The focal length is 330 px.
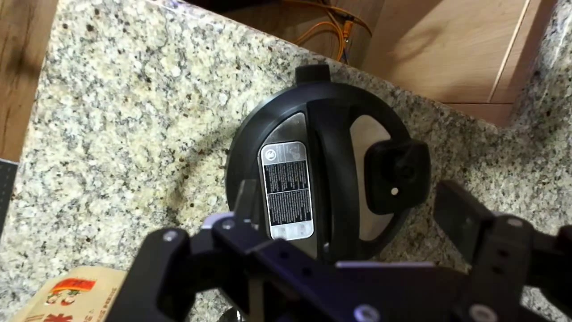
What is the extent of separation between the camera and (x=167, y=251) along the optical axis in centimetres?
10.0

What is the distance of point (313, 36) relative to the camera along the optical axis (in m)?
1.127

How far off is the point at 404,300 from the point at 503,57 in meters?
0.600

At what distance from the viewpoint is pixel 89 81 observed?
13.20 inches

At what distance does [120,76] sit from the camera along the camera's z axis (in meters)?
0.340

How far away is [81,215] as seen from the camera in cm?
35.4

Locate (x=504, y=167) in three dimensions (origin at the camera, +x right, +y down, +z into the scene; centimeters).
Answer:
(29.1, 0.8, 44.2)

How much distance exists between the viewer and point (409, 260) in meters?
0.446

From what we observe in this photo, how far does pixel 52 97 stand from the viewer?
0.331 metres

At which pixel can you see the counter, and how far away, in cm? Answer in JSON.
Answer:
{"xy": [125, 111], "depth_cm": 34.6}

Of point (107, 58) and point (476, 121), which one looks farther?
point (476, 121)

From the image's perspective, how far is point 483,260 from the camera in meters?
0.090

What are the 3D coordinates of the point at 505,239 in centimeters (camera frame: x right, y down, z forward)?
(6.9, 2.5, 10.4)

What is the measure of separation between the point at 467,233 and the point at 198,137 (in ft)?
0.963

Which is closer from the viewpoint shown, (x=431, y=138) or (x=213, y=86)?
(x=213, y=86)

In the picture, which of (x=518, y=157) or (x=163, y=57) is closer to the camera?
(x=163, y=57)

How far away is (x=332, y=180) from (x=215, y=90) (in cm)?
16.4

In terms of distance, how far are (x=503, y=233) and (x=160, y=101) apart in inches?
13.05
